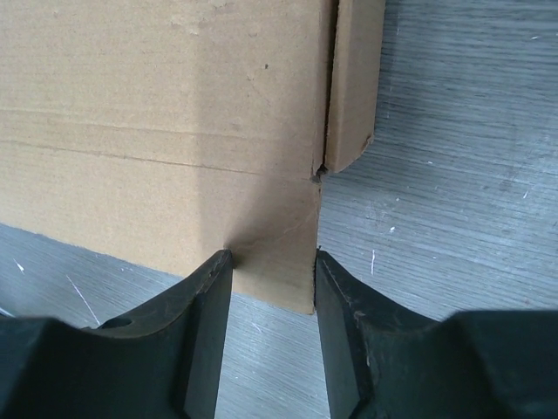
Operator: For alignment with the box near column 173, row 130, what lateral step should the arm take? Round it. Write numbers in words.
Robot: left four centimetres
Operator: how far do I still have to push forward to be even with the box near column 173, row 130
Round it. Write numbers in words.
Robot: three centimetres
